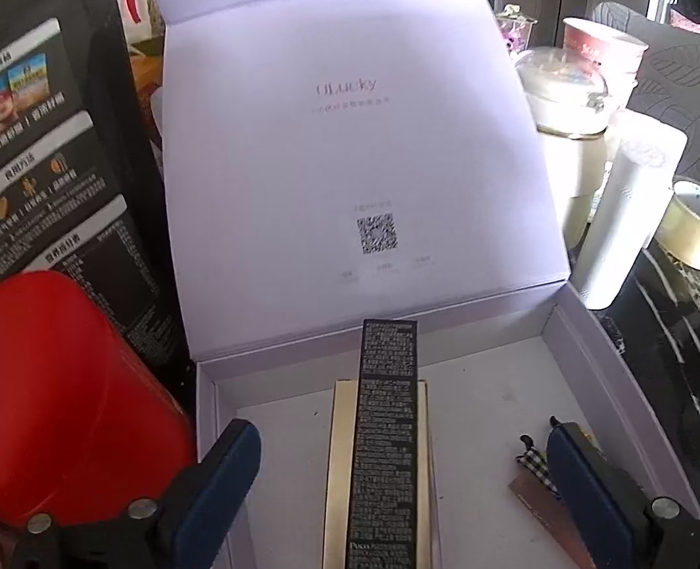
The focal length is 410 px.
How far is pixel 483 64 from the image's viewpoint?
0.221 metres

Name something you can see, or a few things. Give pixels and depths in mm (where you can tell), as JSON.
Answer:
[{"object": "red tin", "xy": [47, 400]}, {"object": "long black printed carton", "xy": [388, 453], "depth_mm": 145}, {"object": "gold box", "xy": [335, 525], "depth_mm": 144}, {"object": "black printed bag", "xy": [21, 158]}, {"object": "open lavender gift box", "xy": [243, 525]}]

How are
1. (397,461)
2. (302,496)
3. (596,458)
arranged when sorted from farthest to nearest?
(302,496)
(397,461)
(596,458)

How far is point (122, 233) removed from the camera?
18.9 centimetres

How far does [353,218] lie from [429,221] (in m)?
0.041

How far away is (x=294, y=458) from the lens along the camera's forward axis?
0.719ft

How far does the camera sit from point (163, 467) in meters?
0.148

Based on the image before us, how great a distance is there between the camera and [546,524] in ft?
0.553

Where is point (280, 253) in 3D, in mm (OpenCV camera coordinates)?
(-37, -16, 209)

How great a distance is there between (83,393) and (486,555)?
200mm

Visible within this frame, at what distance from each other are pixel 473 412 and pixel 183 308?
178mm

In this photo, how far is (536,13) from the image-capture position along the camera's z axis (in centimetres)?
228.8

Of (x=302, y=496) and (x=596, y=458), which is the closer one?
(x=596, y=458)

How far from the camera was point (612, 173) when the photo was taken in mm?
209

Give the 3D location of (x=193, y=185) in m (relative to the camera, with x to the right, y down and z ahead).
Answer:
(-0.088, -0.055, 0.209)

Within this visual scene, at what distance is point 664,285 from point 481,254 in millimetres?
219

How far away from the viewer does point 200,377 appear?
202mm

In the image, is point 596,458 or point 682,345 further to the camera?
point 682,345
